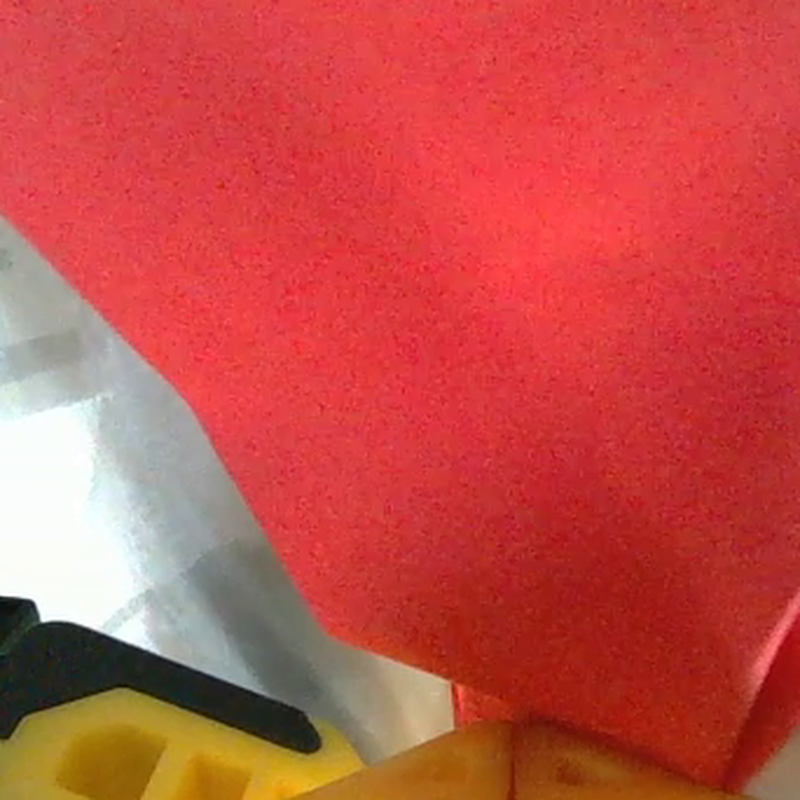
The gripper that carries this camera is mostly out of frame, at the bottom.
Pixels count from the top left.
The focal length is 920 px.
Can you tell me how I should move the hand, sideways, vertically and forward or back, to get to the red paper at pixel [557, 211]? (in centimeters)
0.2 cm right, 5.8 cm up and 0.5 cm back in the hand's frame.
